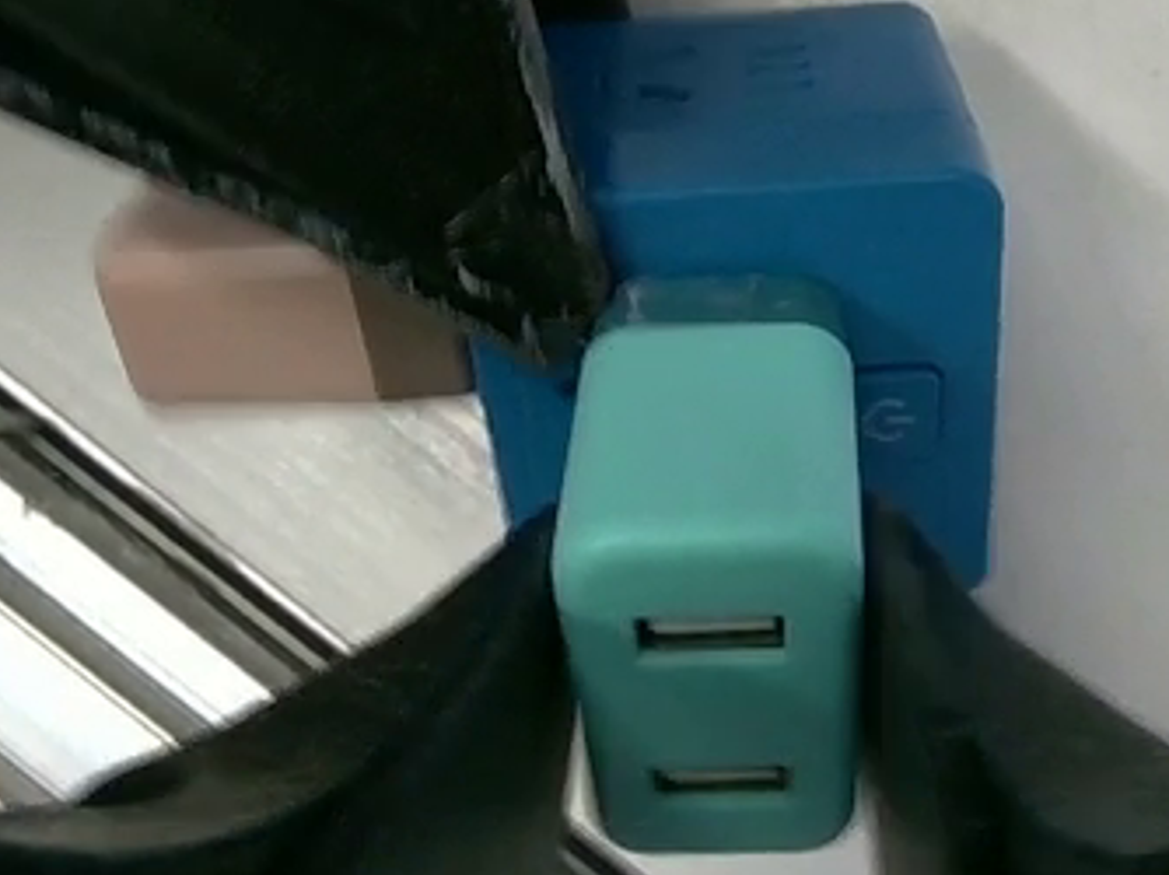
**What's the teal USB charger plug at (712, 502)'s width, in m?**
About 0.03 m

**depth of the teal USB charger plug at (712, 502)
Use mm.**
About 120 mm

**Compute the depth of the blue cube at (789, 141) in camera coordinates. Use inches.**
About 6 in

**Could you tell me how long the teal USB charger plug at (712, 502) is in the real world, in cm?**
About 6 cm

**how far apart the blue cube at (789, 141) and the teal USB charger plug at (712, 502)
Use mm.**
About 50 mm

